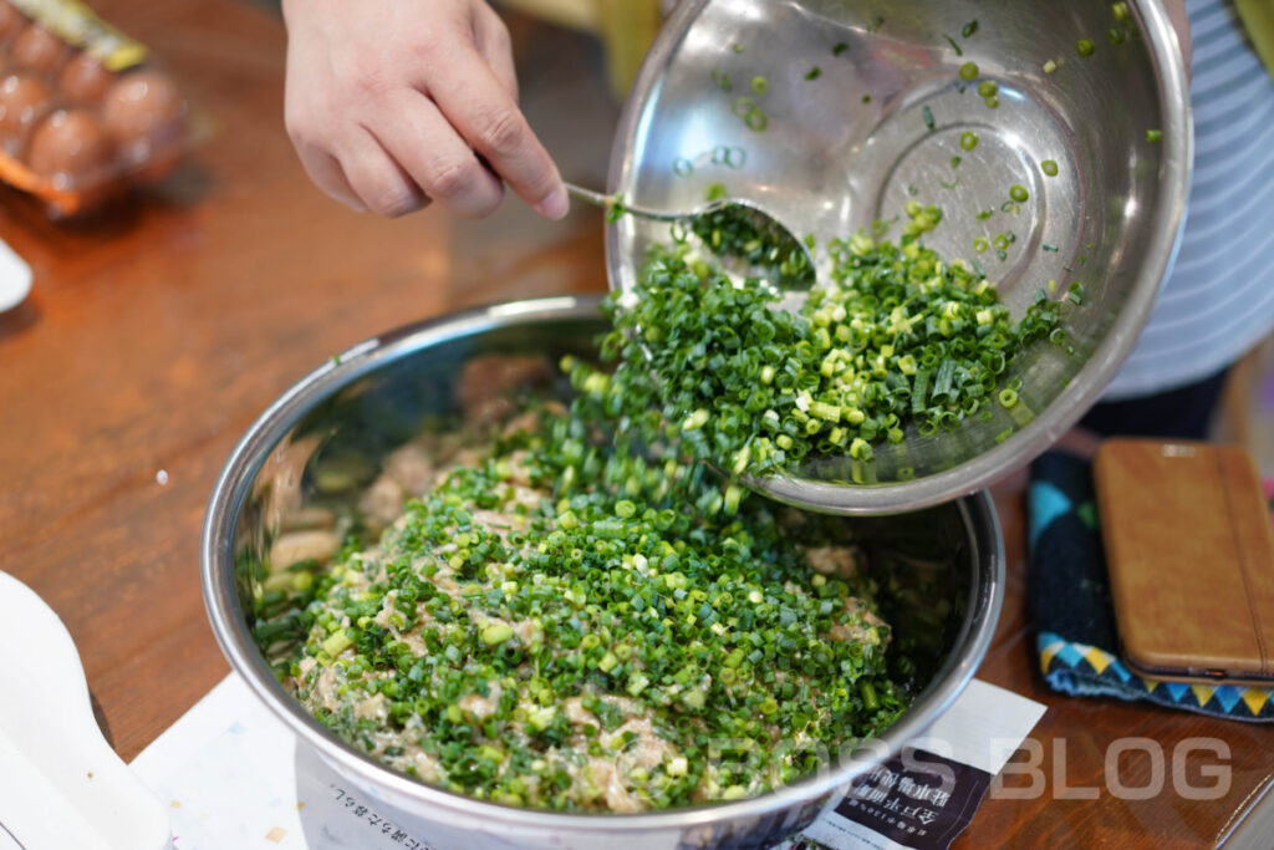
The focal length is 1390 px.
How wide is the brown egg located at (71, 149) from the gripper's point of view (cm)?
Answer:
4.4 centimetres
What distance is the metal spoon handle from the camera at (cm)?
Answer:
56.0 centimetres
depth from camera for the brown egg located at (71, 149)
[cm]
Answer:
71.5 centimetres
